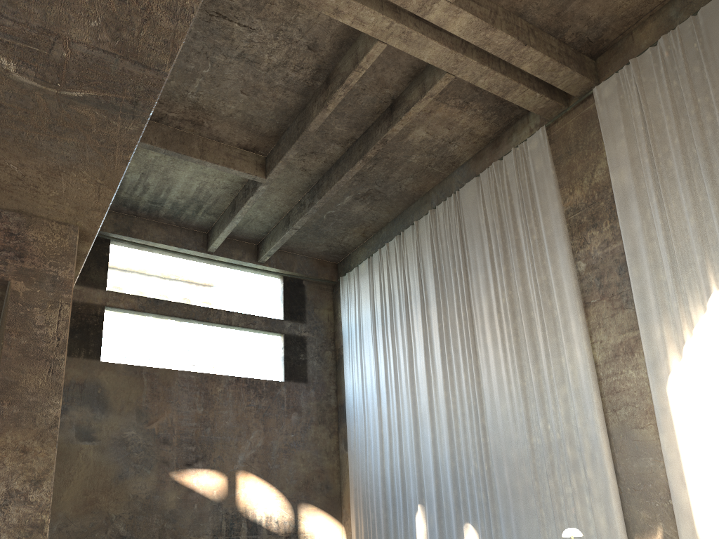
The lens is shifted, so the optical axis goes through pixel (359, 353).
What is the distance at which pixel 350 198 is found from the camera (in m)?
15.1

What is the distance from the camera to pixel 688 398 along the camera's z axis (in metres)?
8.80

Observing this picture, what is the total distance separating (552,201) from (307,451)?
8919 millimetres

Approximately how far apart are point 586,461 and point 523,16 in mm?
7350

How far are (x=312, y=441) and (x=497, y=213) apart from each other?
25.5 ft

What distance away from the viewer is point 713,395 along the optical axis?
332 inches

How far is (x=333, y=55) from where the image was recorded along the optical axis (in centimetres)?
1073

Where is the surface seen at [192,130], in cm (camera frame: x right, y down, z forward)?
(-336, -447, 1239)

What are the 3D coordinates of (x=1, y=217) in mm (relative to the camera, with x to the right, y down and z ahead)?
(-2825, -1064, 4862)

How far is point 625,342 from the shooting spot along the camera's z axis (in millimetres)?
9887

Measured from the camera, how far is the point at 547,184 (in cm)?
1150

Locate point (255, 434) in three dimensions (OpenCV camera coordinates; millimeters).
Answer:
(-2650, 2078, 15786)

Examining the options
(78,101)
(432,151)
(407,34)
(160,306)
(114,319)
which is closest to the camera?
(78,101)

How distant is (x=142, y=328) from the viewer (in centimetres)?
4180

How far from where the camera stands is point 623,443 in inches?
382

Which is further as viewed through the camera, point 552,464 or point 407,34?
point 552,464

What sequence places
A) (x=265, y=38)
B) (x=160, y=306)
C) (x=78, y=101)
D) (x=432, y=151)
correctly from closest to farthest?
(x=78, y=101), (x=265, y=38), (x=432, y=151), (x=160, y=306)

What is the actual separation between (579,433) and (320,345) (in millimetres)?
8983

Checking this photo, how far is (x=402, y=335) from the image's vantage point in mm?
14833

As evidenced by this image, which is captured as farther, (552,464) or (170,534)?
(170,534)

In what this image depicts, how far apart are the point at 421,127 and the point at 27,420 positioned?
1030 cm

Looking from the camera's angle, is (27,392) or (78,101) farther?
(27,392)

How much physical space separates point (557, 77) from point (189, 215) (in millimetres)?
9103
